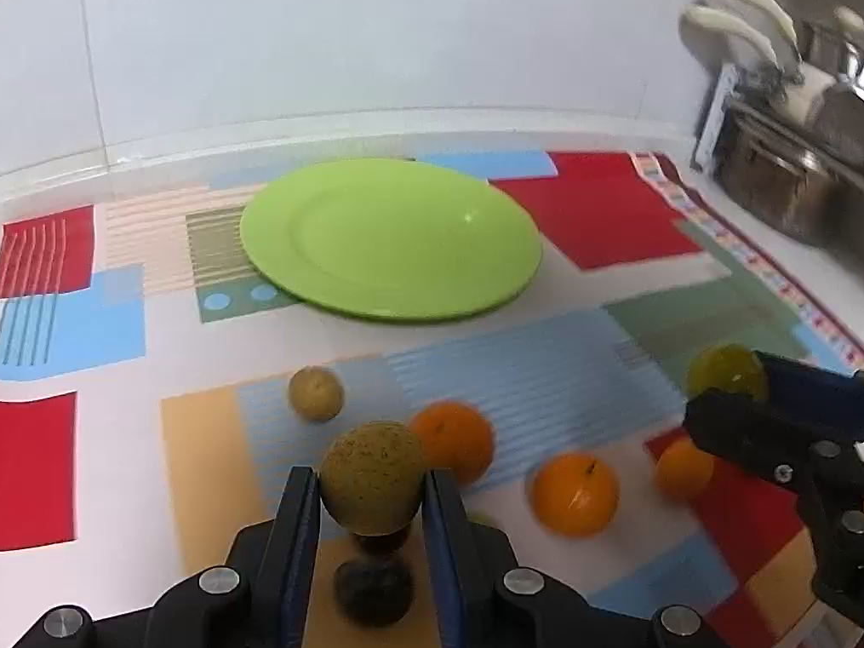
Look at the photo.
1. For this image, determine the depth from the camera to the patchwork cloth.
Its depth is about 21.5 centimetres.
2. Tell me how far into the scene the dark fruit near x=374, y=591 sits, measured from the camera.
The dark fruit near x=374, y=591 sits about 17.6 centimetres away.
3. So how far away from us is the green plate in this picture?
Around 32.5 centimetres.
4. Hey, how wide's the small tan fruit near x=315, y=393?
It measures about 2.8 centimetres.
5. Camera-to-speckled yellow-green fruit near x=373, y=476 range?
The camera is 11.6 centimetres from the speckled yellow-green fruit near x=373, y=476.
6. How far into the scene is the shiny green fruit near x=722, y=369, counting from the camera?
I'd estimate 12.3 centimetres.
